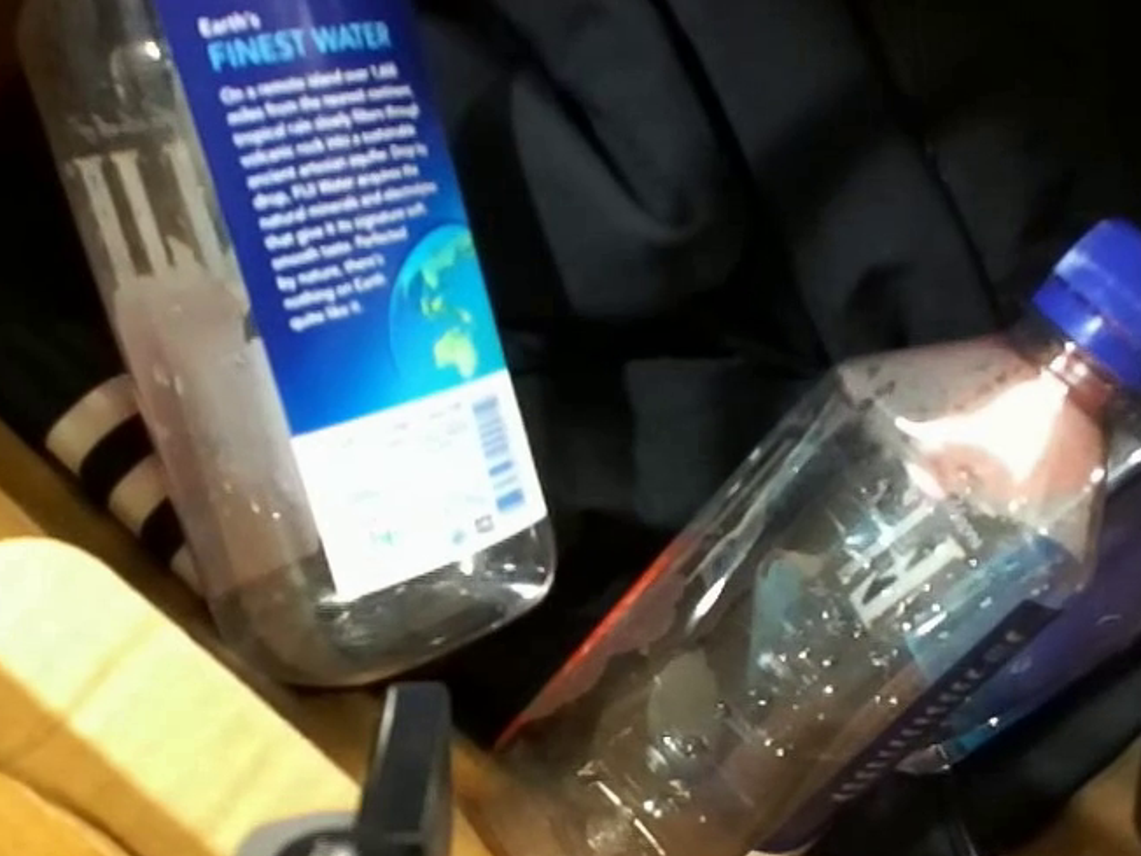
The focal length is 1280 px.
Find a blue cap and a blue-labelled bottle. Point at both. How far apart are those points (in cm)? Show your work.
Blue cap: pixel (1122, 300), depth ~ 24.7 cm
Blue-labelled bottle: pixel (244, 133), depth ~ 22.7 cm
Offset in the image plane ~ 16.6 cm
Depth offset = 24.7 - 22.7 = 2.0 cm
Total distance = sqrt(offset in the image plane**2 + depth offset**2) = sqrt(16.6**2 + 2.0**2) = 16.7 cm
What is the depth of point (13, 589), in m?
0.206
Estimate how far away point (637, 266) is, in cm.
27.7
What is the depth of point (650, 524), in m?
0.310
